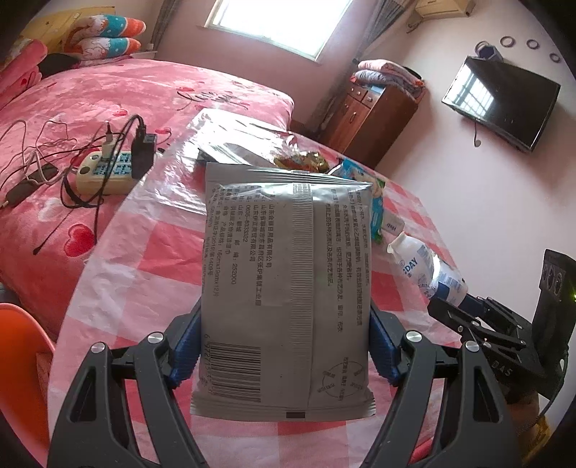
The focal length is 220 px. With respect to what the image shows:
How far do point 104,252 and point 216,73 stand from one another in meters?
1.636

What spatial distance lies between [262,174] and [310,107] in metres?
2.643

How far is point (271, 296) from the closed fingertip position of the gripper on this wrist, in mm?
41

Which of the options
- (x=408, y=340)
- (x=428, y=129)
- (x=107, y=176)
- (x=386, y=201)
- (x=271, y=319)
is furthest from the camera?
(x=428, y=129)

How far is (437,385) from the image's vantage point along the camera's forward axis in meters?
0.169

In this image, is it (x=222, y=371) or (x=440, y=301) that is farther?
(x=440, y=301)

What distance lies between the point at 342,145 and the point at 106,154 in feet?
5.473

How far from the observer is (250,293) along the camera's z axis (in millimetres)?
91

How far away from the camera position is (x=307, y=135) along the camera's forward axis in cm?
236.2

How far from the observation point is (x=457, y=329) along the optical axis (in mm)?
125

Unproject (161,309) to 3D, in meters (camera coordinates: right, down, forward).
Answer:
(-0.087, 0.052, 0.131)

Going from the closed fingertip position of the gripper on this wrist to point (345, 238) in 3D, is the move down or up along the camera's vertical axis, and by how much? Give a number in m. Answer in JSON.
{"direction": "up", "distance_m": 0.033}

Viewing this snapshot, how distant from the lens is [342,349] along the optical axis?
83mm

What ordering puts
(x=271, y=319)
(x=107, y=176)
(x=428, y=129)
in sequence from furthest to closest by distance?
(x=428, y=129) → (x=107, y=176) → (x=271, y=319)

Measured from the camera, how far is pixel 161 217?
18.1cm

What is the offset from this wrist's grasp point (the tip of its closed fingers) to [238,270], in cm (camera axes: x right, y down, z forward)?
(-2.0, -1.9, -3.6)

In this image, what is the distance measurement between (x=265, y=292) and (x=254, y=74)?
2693 mm

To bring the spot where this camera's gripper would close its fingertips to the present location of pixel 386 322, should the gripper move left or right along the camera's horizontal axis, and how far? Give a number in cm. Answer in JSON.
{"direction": "right", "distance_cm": 4.4}

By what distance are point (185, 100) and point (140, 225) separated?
2.262 feet

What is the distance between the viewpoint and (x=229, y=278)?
93mm

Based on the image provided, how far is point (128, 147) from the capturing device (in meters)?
0.367

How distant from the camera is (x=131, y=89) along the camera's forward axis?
568 millimetres

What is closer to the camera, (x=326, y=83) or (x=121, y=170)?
(x=121, y=170)

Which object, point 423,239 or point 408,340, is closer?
point 408,340

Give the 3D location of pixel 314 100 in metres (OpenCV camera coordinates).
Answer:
(0.345, -1.577, 2.225)

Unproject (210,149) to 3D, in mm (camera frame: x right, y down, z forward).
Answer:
(-93, -107, 251)

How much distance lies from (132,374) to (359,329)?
0.094 m
